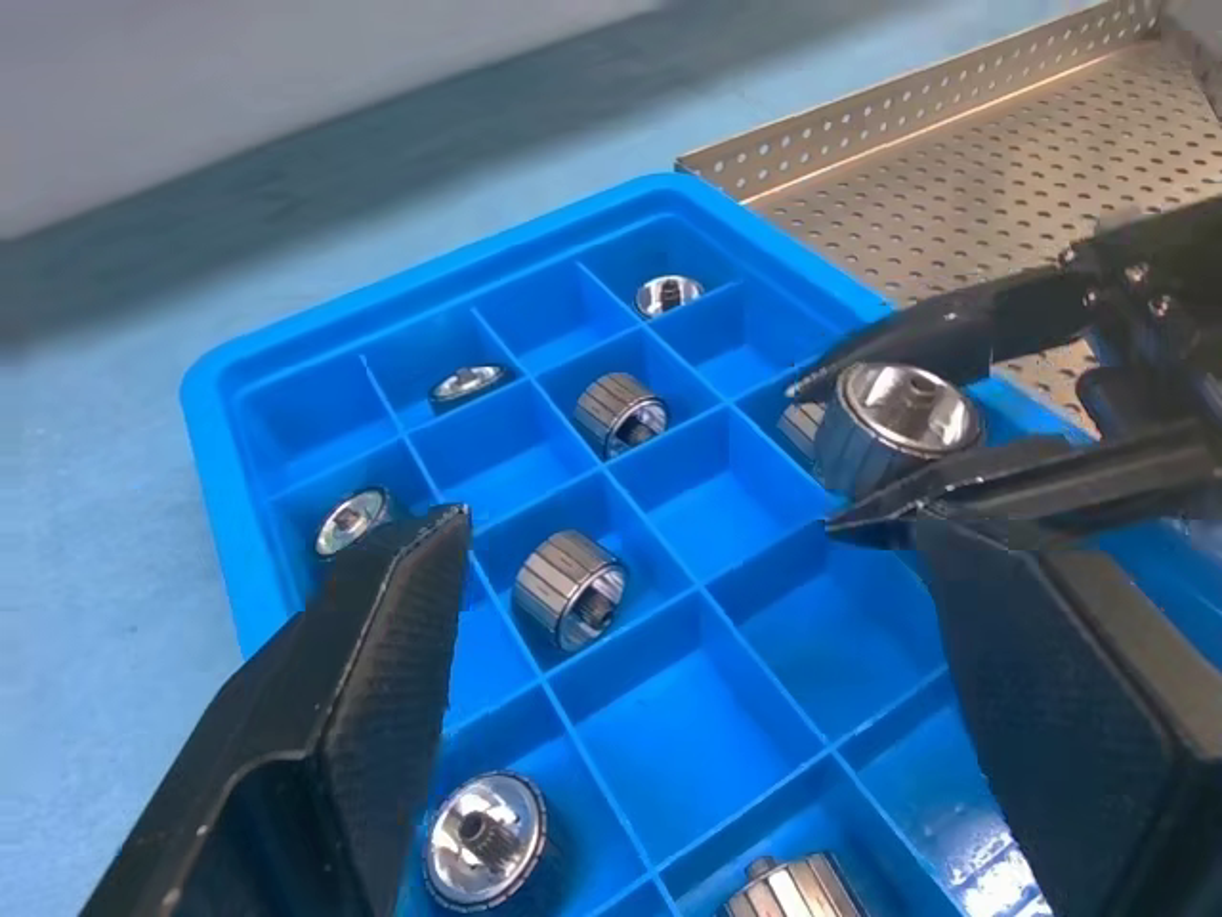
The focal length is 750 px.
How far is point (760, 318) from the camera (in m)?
0.305
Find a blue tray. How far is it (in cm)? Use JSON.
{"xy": [760, 707], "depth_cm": 20.6}
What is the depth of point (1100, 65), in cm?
49.2
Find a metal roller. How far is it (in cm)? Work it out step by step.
Location: (621, 415)
Endpoints: (579, 430), (652, 394)
Apparent span = √((652 − 579)² + (430 − 394)²) = 81 px
True span ≈ 3.0 cm
Depth = focal length × true span ÷ apparent span = 750 × 3.0 ÷ 81 = 27.8 cm
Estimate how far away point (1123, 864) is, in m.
0.064
